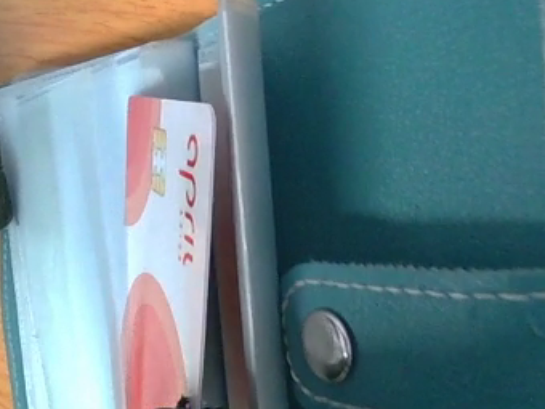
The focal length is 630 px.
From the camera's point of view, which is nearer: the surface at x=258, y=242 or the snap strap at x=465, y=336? snap strap at x=465, y=336
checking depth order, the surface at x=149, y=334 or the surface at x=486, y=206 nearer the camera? surface at x=486, y=206
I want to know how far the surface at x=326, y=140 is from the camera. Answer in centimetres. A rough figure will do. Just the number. 10
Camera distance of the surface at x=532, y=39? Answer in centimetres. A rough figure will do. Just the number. 8
